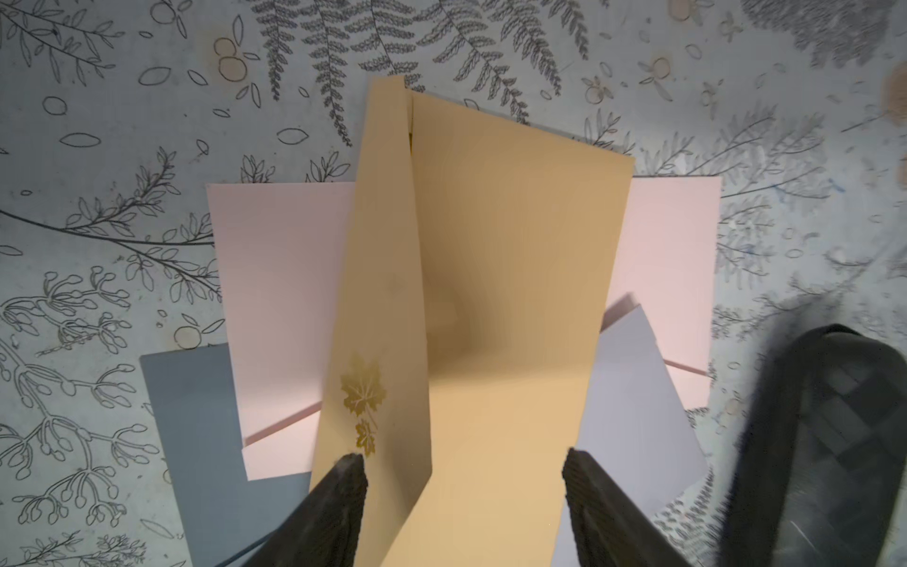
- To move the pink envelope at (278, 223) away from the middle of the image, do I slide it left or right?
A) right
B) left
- B)
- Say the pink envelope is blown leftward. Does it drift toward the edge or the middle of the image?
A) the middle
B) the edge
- B)
